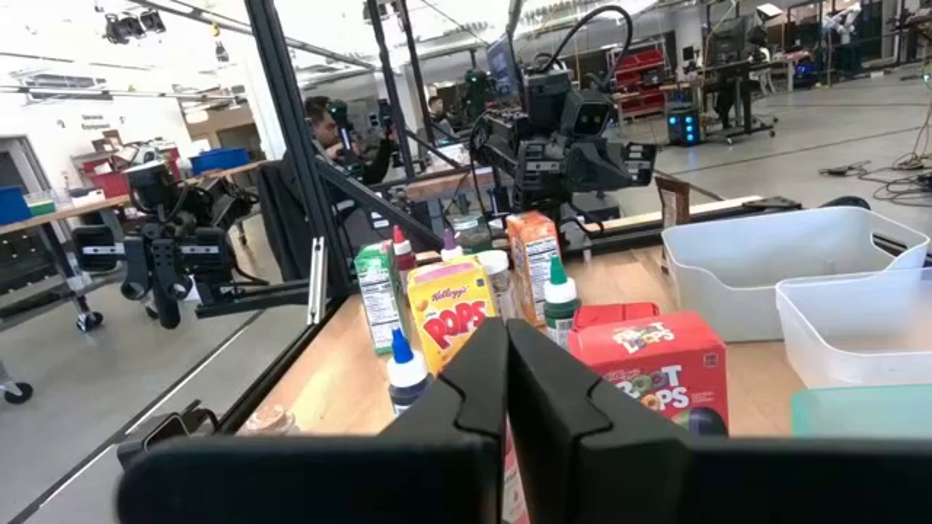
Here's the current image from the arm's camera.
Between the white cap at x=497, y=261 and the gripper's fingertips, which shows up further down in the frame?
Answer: the gripper's fingertips
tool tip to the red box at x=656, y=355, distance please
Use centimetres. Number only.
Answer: 15.8
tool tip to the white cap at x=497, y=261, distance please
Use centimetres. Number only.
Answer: 37.5
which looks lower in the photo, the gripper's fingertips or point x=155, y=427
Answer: point x=155, y=427
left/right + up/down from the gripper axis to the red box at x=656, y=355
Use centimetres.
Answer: right 8.6; down 7.4
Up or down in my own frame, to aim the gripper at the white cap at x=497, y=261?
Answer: down
